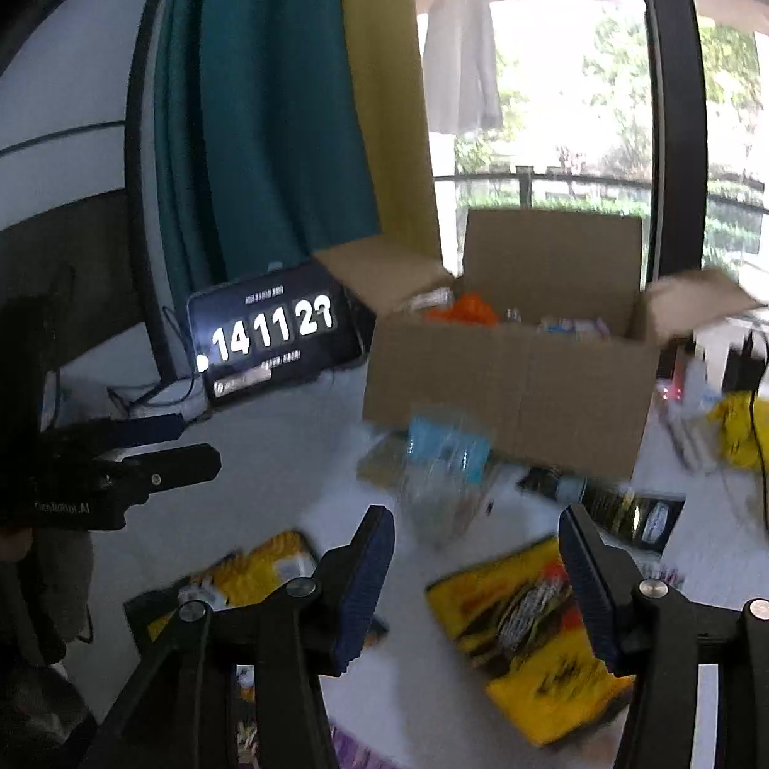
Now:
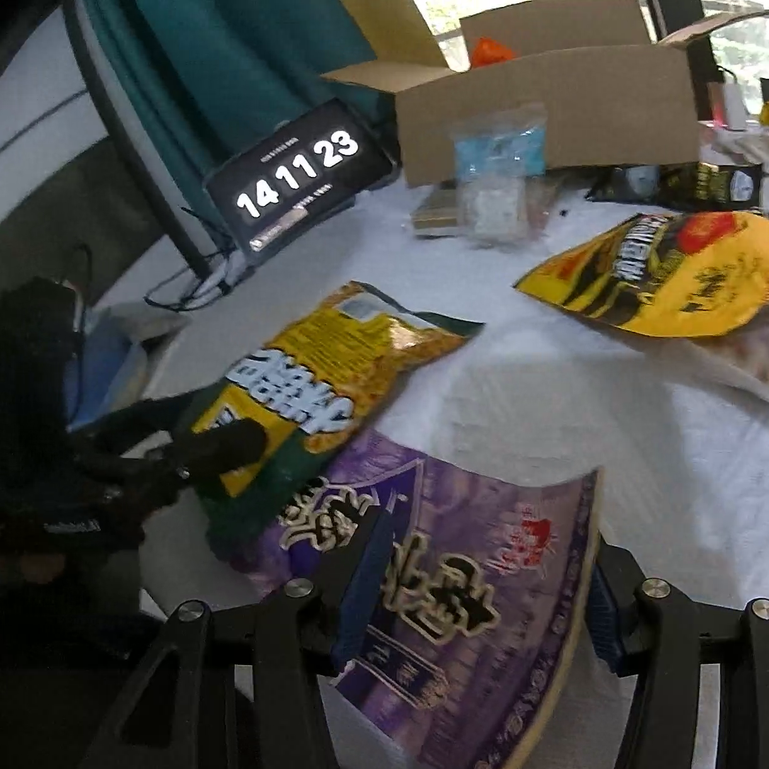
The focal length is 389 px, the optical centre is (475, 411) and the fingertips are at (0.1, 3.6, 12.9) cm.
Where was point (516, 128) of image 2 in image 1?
[468, 434]
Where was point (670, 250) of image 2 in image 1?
[550, 626]
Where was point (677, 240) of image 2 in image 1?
[560, 617]
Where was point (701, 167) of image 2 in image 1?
[625, 501]
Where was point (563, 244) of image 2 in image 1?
[477, 558]
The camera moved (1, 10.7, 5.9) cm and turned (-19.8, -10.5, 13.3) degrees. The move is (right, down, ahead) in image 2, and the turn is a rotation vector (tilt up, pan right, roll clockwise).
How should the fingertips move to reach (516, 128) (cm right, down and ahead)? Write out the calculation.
In image 1: (468, 434)
Lens distortion: too large to triangulate
Estimated depth: about 20.6 cm
Right of the camera: about 2.7 cm
Down from the camera: about -18.8 cm
From the fingertips = (right, down, depth) - fingertips = (2.7, -18.8, 20.6) - (0.1, 3.6, 12.9) = (2.6, -22.4, 7.7) cm
Would the fingertips close on that exact spot? no
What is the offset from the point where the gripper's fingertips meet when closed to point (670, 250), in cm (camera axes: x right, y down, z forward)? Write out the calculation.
In image 1: (550, 626)
Lens distortion: too large to triangulate
Estimated depth: about 14.7 cm
Right of the camera: about 8.7 cm
Down from the camera: about -7.2 cm
From the fingertips = (right, down, depth) - fingertips = (8.7, -7.2, 14.7) - (0.1, 3.6, 12.9) = (8.6, -10.8, 1.8) cm
Would the fingertips close on that exact spot? no
